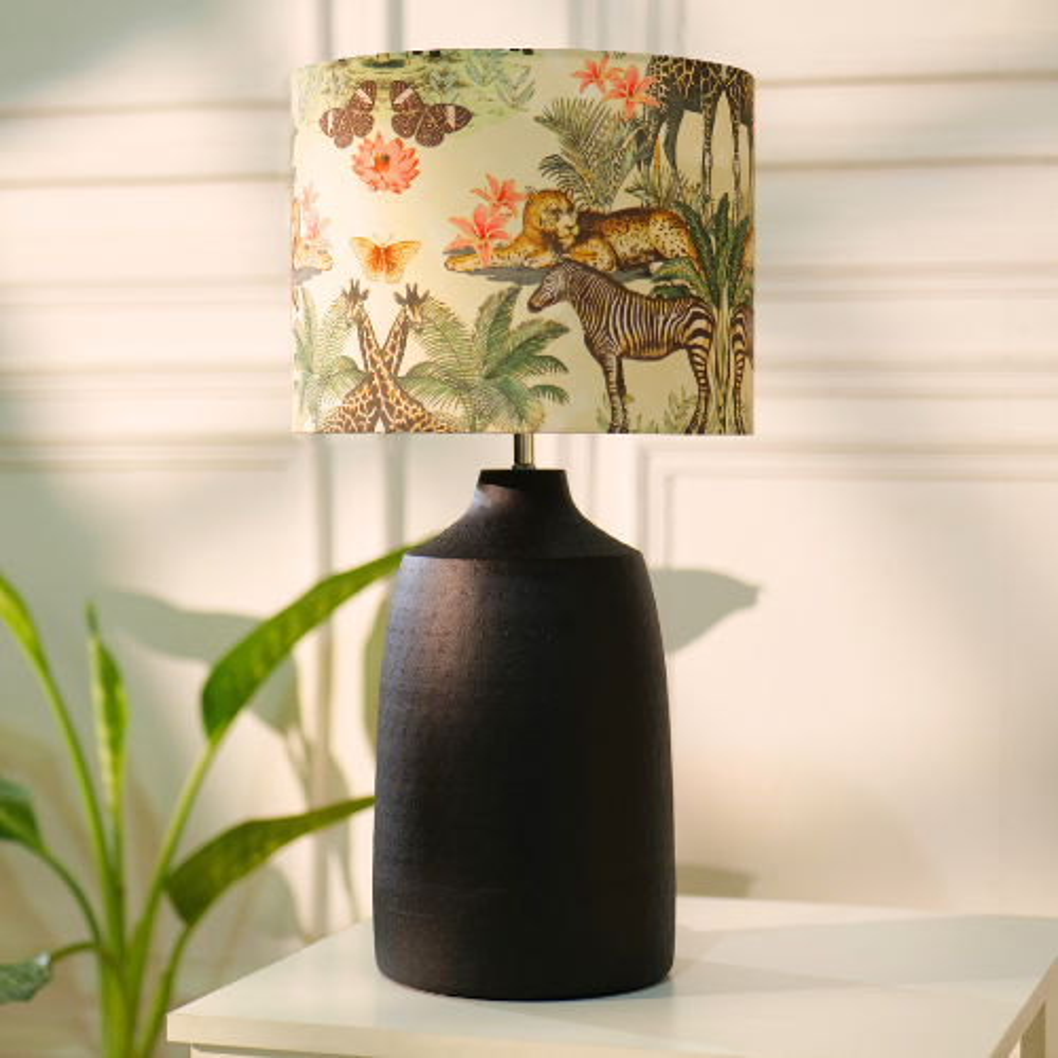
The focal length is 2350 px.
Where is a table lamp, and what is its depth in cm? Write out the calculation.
Location: (521, 595)
Edge pixels: (521, 49), (521, 995)
Size in the image = 995 - 49 = 946 px
Real size ≈ 60.1 cm
Depth = focal length × real size / size in the image = 2350 × 60.1 / 946 = 149.3 cm
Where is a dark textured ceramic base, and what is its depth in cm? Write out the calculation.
Location: (523, 758)
Edge pixels: (523, 470), (523, 995)
Size in the image = 995 - 470 = 525 px
Real size ≈ 33.9 cm
Depth = focal length × real size / size in the image = 2350 × 33.9 / 525 = 151.7 cm
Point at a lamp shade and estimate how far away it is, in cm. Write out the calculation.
Location: (521, 244)
Edge pixels: (293, 240), (750, 248)
Size in the image = √((750 - 293)² + (248 - 240)²) = 457 px
Real size ≈ 28.2 cm
Depth = focal length × real size / size in the image = 2350 × 28.2 / 457 = 145.0 cm
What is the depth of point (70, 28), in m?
2.11
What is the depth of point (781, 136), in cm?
193.7
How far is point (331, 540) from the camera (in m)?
2.06
